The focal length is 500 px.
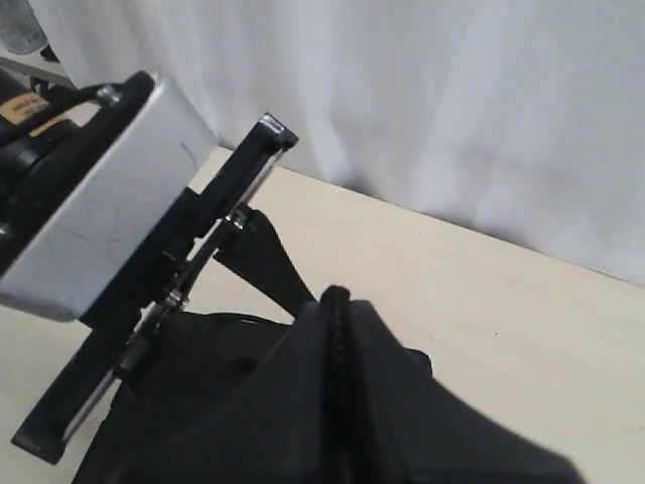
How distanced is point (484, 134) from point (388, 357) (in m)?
0.464

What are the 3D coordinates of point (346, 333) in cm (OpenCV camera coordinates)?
(0.5, 2.3, 10.4)

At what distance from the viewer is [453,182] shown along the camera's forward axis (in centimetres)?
57.4

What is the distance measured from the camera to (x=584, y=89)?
0.433m

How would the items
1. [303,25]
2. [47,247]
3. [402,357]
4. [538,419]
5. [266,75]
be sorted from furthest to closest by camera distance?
[266,75] → [303,25] → [538,419] → [47,247] → [402,357]

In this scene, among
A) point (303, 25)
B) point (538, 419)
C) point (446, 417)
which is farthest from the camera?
point (303, 25)

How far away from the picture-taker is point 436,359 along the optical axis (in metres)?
0.497

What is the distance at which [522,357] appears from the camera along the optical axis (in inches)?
19.54

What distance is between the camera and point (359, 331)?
9.9cm

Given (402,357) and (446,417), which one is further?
(402,357)

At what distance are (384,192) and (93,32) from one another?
44.0 centimetres

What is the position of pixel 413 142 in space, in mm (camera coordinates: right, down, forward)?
(103, -89, 560)

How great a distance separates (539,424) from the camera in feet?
1.492

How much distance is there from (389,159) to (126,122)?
45.6 cm

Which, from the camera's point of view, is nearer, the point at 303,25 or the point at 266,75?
the point at 303,25

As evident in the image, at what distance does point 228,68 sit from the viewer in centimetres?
61.4

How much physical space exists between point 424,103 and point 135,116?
1.305 ft

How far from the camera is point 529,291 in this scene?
544 millimetres

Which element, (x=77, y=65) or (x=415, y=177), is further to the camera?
(x=77, y=65)

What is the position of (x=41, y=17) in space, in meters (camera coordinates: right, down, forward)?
(-0.386, -0.280, 0.690)

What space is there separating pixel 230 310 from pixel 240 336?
0.087m

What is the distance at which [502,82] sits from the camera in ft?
1.513

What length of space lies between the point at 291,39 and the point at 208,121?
0.214 metres
